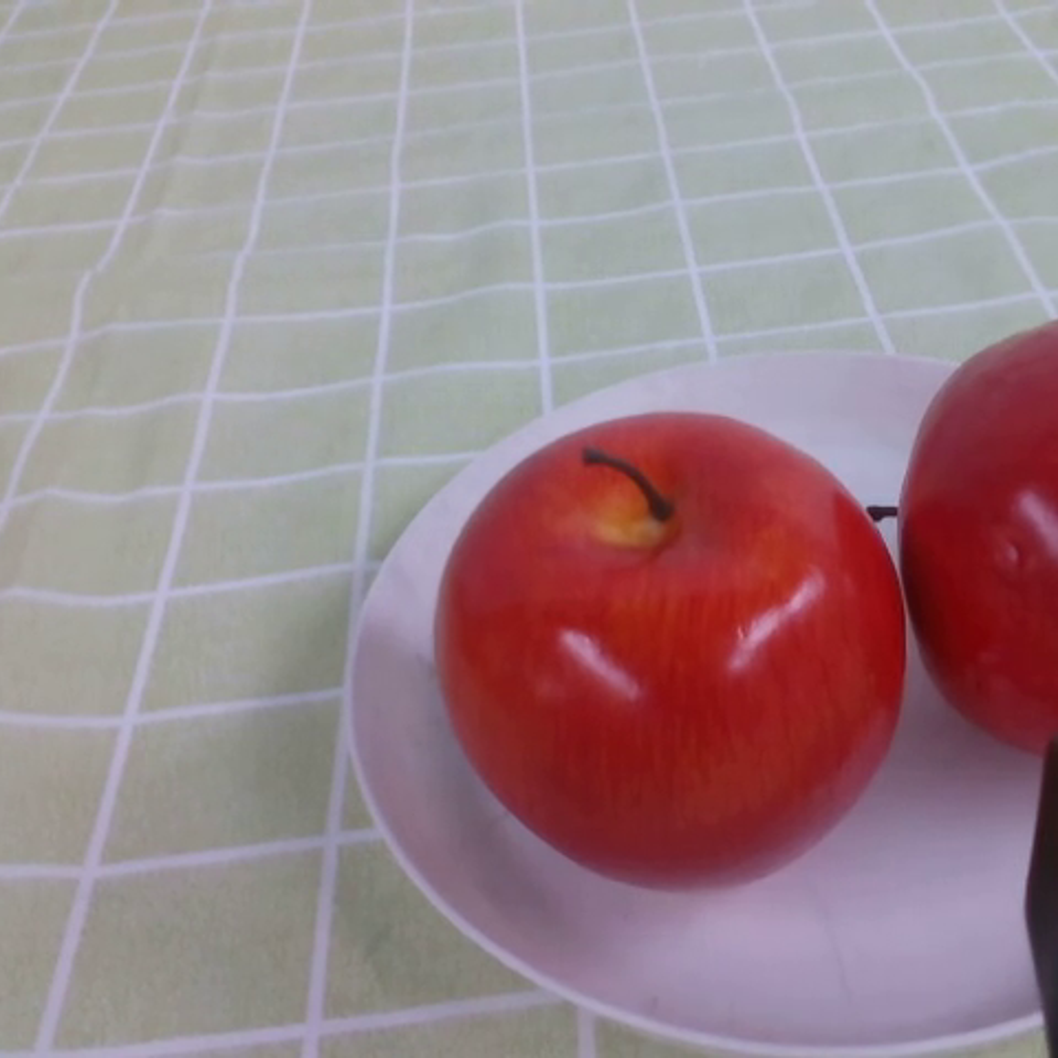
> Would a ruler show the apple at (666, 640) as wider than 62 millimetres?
Yep
